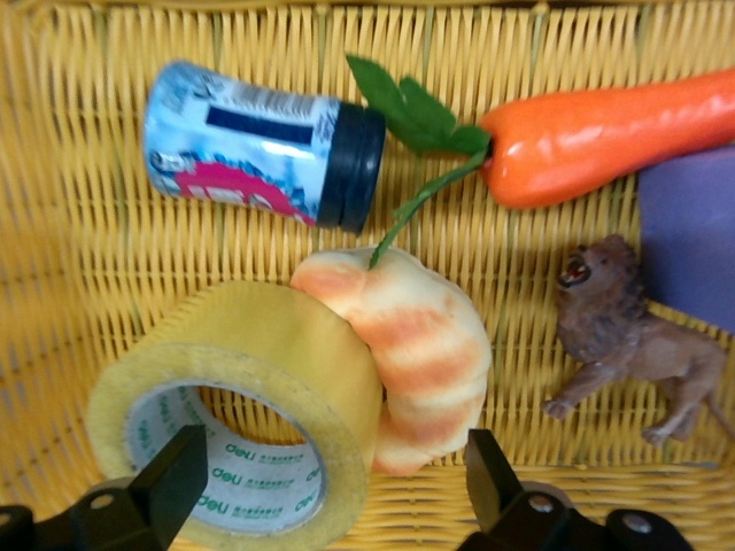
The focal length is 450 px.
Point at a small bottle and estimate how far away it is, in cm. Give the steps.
Location: (265, 142)
Opposite edges: (143, 121), (378, 173)
Span in pixels = √((378 - 143)² + (173 - 121)²) = 241 px
Real span ≈ 7.8 cm
Depth = focal length × real span / span in pixels = 450 × 7.8 / 241 = 14.6 cm
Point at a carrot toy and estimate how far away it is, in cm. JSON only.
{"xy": [609, 133], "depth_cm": 16.2}
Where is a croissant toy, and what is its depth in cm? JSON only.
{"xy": [408, 351], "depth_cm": 17.7}
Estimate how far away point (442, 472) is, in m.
0.230
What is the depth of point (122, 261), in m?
0.206
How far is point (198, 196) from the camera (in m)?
0.163
